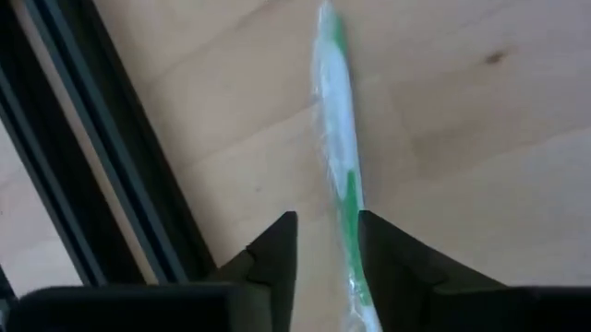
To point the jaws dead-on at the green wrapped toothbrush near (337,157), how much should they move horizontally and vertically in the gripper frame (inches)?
0.2 inches right; 0.7 inches up
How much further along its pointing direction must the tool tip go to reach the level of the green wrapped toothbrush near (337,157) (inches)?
0.9 inches
